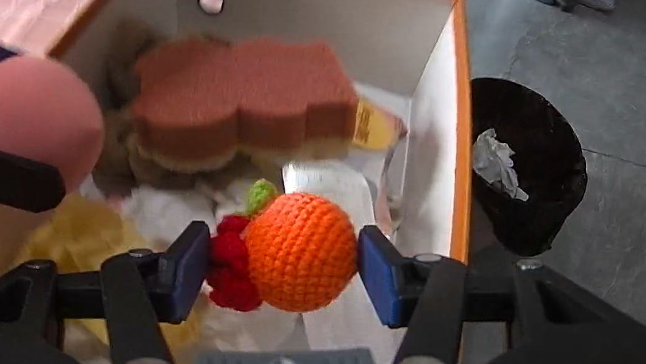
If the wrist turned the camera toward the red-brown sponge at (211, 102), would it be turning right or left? left
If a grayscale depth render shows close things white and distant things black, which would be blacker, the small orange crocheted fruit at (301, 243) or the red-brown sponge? the red-brown sponge
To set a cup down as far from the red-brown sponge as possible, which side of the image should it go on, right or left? right
